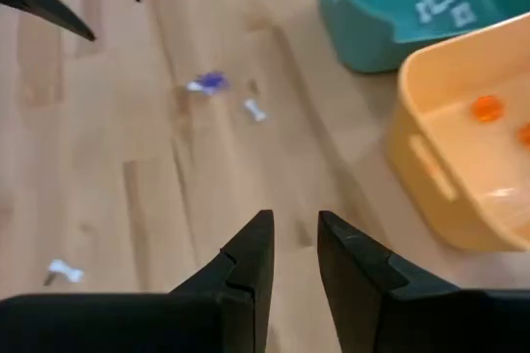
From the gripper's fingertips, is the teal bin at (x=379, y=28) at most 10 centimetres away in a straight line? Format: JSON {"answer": false}
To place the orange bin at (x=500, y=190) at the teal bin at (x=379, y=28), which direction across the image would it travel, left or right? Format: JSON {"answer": "left"}
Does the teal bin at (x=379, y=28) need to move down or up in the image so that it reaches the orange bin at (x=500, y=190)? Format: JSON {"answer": "down"}
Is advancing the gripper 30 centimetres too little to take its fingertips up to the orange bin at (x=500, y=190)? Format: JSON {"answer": false}
